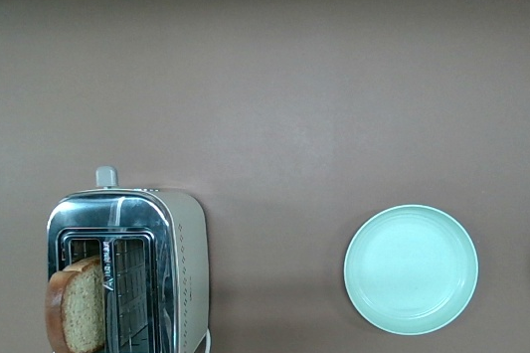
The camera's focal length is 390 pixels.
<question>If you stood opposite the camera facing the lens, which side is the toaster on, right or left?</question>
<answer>right</answer>
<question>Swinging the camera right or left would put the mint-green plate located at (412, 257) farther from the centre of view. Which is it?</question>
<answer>left</answer>
